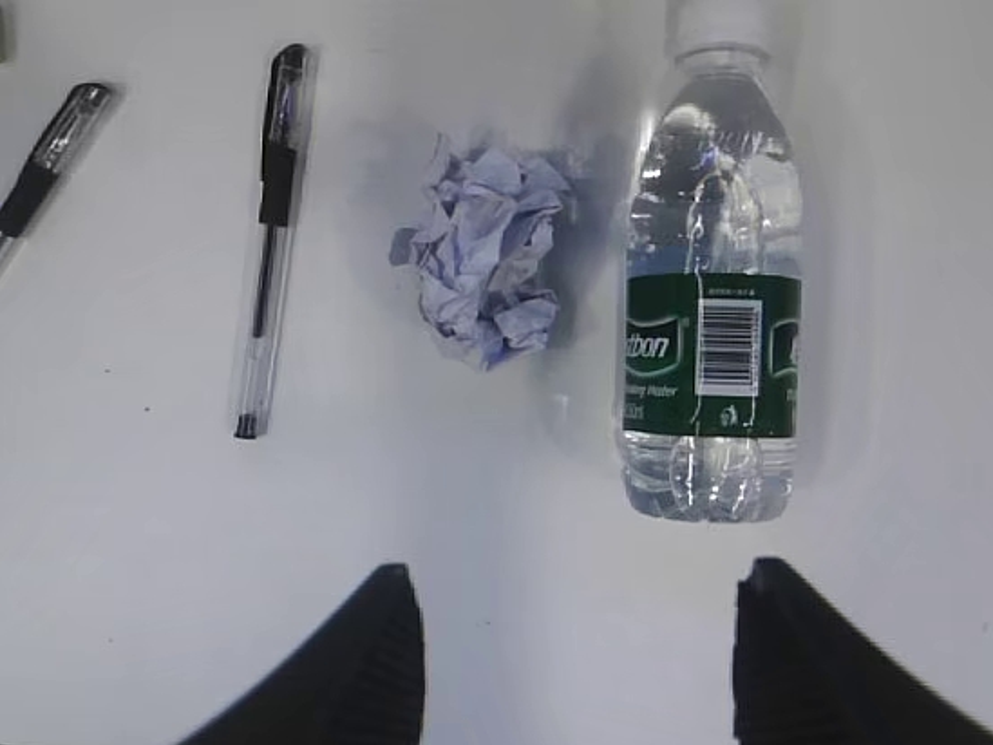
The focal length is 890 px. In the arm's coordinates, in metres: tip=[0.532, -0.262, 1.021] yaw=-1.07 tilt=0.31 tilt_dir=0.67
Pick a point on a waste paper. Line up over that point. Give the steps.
Waste paper: pixel (483, 250)
Spot straight below the gripper: (593, 392)
Offset right in the image: about -0.034 m
Offset up in the image: about 0.052 m
Image right, in the arm's axes = (cos(yaw), sin(yaw)) = (cos(-1.07), sin(-1.07)) = (0.480, -0.877)
Image up, in the arm's axes = (-sin(yaw), cos(yaw)) = (0.877, 0.480)
Move = offset right * image right + offset up * image up = -0.034 * (0.480, -0.877) + 0.052 * (0.877, 0.480) = (0.029, 0.055) m
Target = tip + move = (0.532, -0.262) + (0.029, 0.055) = (0.561, -0.207) m
Length of the move = sqrt(0.029^2 + 0.055^2) = 0.062 m
Lined up before the move (within 0.02 m)? 0.062 >= 0.02, so no
